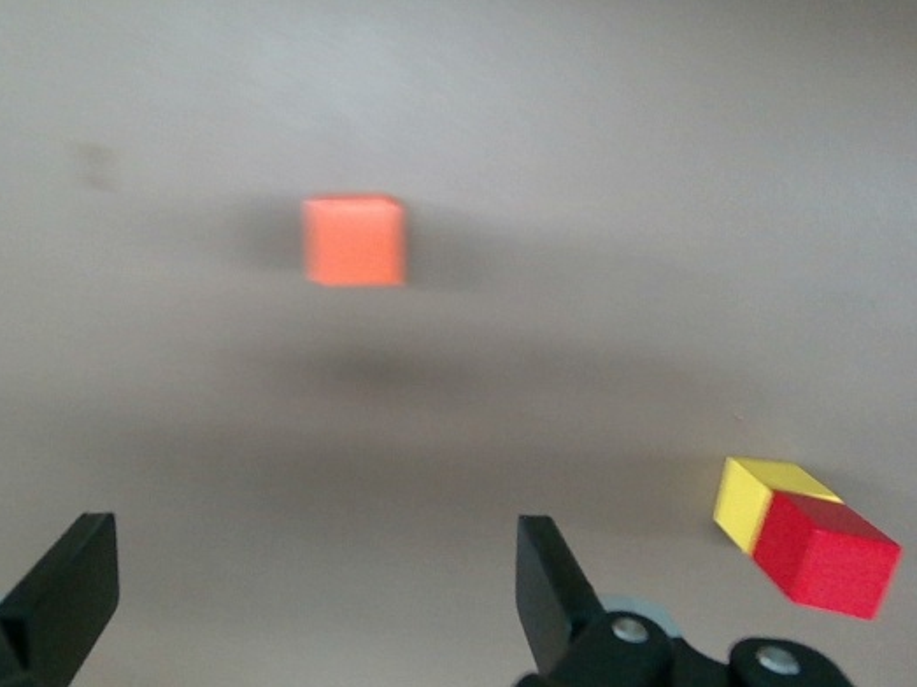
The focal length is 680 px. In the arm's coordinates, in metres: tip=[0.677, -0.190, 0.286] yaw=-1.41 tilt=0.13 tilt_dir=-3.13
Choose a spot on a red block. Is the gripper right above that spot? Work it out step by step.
Red block: pixel (824, 556)
Where the gripper would land: (351, 290)
Gap right in the image ≈ 0.269 m
Gap up in the image ≈ -0.148 m
Image right, in the arm's axes = (cos(yaw), sin(yaw)) = (cos(-1.41), sin(-1.41)) = (0.160, -0.987)
Image up, in the arm's axes = (-sin(yaw), cos(yaw)) = (0.987, 0.160)
Move = gap right × image right + gap up × image up = 0.269 × (0.160, -0.987) + (-0.148) × (0.987, 0.160) = (-0.103, -0.289) m
Goal = tip + move = (0.677, -0.190) + (-0.103, -0.289) = (0.574, -0.479) m
Length of the move = √((-0.103)² + (-0.289)²) = 0.307 m
Lined up (within 0.02 m)? 0.307 ≥ 0.02, so no
